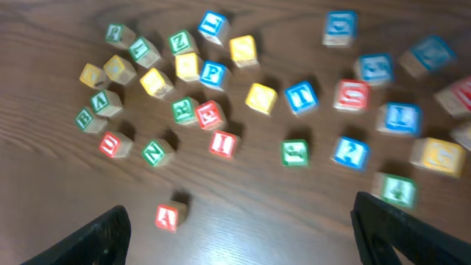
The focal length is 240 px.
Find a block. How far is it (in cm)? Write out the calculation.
Pixel: (341, 21)
Edge pixels: (325, 28), (356, 30)
Span in the image = sqrt((356 - 325)^2 + (30 - 28)^2) = 31 px
True span ≈ 3.5 cm
Depth = focal length * true span / span in the image = 240 * 3.5 / 31 = 27.1 cm
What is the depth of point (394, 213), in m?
0.07
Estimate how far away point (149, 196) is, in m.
0.36
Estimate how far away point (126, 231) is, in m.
0.10
